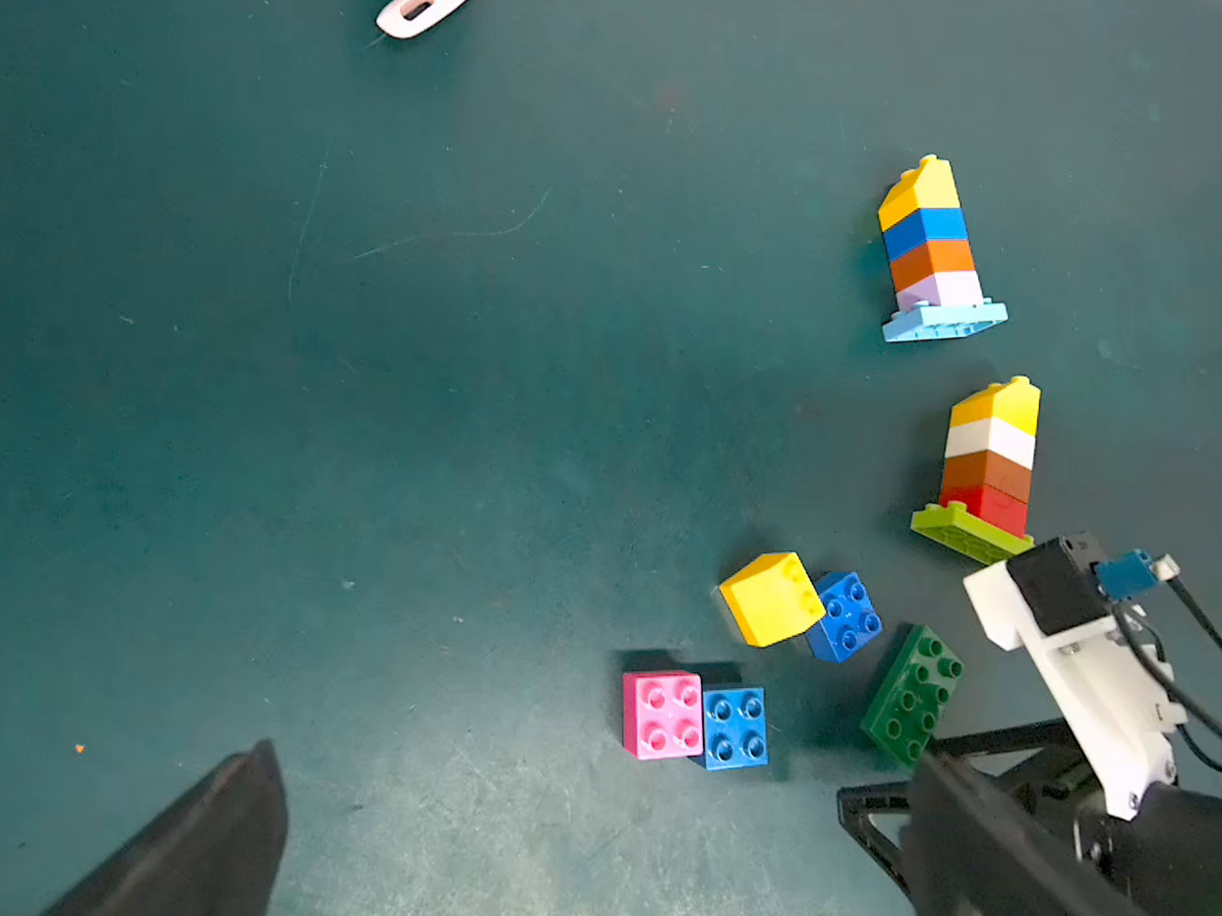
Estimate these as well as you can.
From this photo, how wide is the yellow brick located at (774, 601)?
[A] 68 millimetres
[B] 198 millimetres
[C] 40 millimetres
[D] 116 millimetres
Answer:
C
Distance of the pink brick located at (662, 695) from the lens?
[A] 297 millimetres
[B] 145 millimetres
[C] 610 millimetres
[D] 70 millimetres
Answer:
A
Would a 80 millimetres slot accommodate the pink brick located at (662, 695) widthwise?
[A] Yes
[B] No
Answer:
A
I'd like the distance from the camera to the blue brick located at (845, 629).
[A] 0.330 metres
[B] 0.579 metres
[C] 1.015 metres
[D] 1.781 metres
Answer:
A
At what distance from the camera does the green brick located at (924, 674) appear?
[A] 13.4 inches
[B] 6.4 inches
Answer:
A
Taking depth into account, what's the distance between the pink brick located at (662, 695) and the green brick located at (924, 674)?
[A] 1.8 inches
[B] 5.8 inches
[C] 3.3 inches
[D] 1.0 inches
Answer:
B
